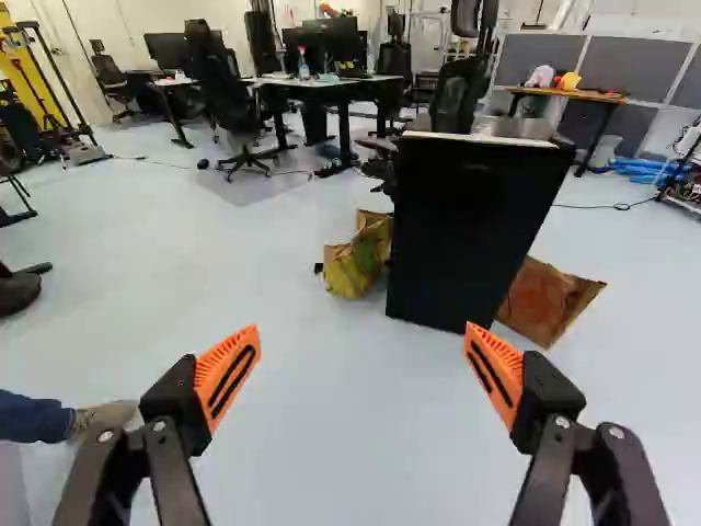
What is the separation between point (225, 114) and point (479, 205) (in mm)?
2425

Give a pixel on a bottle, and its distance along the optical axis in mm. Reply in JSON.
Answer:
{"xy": [302, 66], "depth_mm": 2060}

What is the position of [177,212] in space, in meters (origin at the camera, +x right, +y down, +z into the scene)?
(-1.472, -0.508, 2.064)

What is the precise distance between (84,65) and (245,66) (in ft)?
8.70

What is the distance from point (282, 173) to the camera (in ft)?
8.89

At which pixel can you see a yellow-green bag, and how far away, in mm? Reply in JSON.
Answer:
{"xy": [356, 263], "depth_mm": 1322}

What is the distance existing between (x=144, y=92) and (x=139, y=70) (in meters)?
0.73

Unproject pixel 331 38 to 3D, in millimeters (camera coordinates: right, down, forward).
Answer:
(-255, -1965, 2123)

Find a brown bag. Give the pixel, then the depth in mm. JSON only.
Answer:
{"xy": [546, 300], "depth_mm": 1094}

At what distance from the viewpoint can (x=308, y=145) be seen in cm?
352.6

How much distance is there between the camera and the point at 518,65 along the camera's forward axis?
276.3 centimetres

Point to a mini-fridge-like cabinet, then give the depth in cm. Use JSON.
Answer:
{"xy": [472, 229], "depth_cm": 85.0}

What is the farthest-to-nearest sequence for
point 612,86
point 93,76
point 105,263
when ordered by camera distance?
point 93,76, point 612,86, point 105,263

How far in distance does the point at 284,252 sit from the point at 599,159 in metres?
3.32

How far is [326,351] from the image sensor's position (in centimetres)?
111.1

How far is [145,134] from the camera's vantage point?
4.09m

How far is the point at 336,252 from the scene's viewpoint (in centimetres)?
124.4

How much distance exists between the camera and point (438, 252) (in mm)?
944

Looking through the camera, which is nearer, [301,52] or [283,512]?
[283,512]

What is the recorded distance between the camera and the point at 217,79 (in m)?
2.04

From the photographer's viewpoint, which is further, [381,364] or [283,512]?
[381,364]
